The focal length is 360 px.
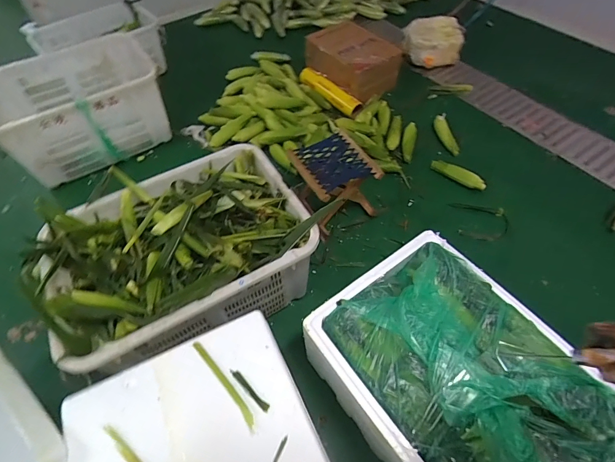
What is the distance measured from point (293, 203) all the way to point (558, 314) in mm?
1022

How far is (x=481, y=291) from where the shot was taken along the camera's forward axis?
34.21 inches

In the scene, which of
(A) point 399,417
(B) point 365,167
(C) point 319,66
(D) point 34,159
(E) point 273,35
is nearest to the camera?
(A) point 399,417

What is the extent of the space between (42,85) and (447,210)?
6.201 ft

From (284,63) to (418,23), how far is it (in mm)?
801

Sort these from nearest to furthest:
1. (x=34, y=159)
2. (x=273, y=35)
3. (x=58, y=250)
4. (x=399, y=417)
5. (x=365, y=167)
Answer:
(x=399, y=417) → (x=58, y=250) → (x=365, y=167) → (x=34, y=159) → (x=273, y=35)

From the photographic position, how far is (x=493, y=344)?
2.650 ft

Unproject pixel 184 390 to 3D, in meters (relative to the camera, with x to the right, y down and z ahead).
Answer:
(-0.250, 0.322, 0.728)

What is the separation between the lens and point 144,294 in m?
0.889

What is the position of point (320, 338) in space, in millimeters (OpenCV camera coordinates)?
(29, 248, 836)

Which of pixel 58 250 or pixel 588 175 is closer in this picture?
pixel 58 250

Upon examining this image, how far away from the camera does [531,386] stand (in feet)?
2.438

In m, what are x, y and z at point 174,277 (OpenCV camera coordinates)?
(-0.347, 0.121, 0.923)

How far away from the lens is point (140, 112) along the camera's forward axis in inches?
59.83

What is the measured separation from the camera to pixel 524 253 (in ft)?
4.320

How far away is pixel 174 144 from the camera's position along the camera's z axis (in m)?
1.717

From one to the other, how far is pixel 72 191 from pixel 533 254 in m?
1.941

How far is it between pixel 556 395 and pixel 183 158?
1.630 metres

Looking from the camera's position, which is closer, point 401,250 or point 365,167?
point 401,250

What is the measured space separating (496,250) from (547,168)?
51.8cm

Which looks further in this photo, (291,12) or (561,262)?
(291,12)

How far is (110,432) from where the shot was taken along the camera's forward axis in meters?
0.684

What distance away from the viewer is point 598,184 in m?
1.481
